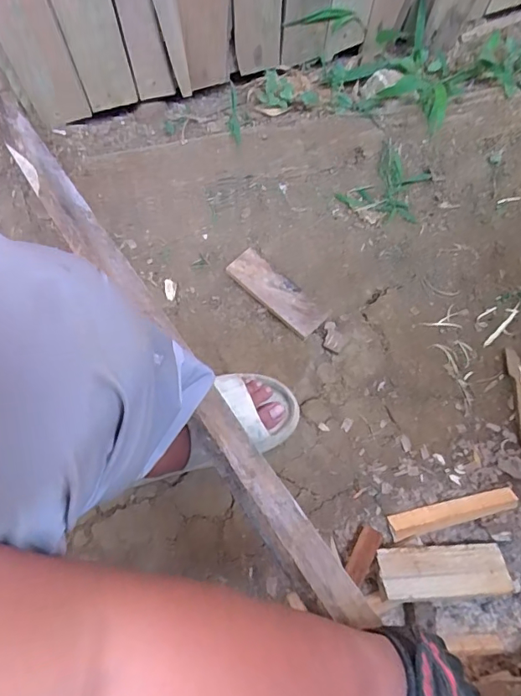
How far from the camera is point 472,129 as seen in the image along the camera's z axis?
0.897 meters

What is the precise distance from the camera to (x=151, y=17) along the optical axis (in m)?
0.780

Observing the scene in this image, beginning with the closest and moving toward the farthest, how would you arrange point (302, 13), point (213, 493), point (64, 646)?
point (64, 646), point (213, 493), point (302, 13)

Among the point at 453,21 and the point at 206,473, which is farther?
the point at 453,21

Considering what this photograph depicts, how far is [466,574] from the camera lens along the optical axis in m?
0.621

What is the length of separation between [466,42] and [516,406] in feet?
2.520

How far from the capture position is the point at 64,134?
35.24 inches

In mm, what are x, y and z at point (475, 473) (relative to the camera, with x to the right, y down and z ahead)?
(306, 179, 696)

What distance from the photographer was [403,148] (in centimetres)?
87.6

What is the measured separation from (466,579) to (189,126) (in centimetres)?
88.1

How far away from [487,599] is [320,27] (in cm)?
97.8

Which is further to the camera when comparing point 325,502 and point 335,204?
point 335,204

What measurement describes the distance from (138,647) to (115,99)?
0.927m

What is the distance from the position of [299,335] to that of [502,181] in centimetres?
47.4

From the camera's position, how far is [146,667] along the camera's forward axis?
0.686ft

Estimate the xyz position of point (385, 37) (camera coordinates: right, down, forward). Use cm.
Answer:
(24.2, -59.9, 94.3)

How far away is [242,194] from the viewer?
85.9cm

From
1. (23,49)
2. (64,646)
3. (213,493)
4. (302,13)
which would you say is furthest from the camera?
(302,13)

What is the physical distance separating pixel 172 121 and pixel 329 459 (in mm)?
694

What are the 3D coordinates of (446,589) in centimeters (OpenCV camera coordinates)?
(23.1, 30.0, 60.6)

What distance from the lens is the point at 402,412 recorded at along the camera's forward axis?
732 millimetres

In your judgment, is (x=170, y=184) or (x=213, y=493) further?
(x=170, y=184)

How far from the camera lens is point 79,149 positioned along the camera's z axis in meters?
0.891
